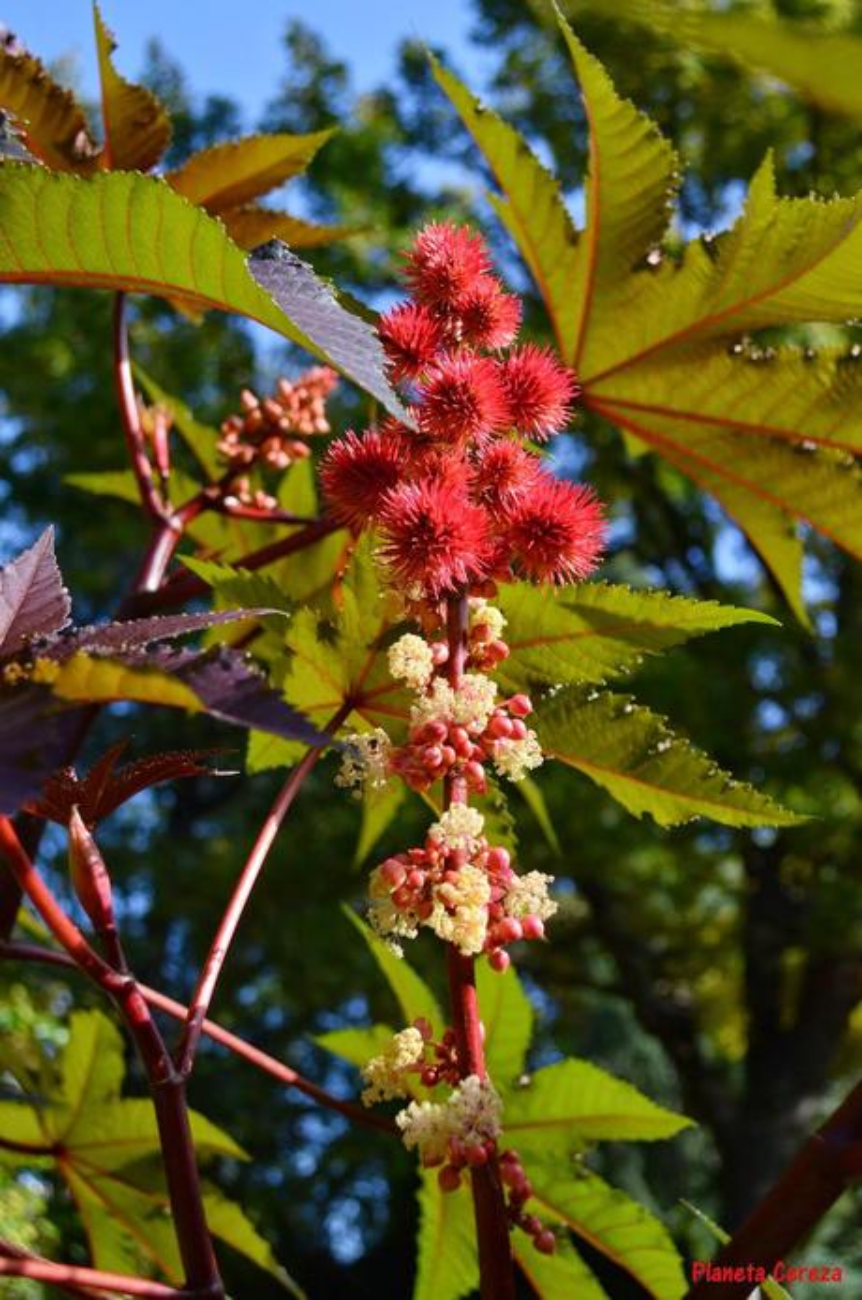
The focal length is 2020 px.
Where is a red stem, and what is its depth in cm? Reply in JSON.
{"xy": [240, 901], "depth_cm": 39.5}
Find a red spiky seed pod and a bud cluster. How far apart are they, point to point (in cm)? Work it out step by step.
Red spiky seed pod: at (433, 536), depth ≈ 37.4 cm
Bud cluster: at (463, 439), depth ≈ 39.0 cm
Difference across the image ≈ 2.1 cm
Depth difference = 39.0 − 37.4 = 1.6 cm
Straight-line distance = √(difference across the image² + depth difference²) = √(2.1² + 1.6²) = 2.6 cm
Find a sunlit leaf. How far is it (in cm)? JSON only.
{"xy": [647, 763], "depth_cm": 43.0}
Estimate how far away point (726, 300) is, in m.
0.519
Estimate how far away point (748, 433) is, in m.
0.543
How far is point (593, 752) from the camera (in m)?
0.430
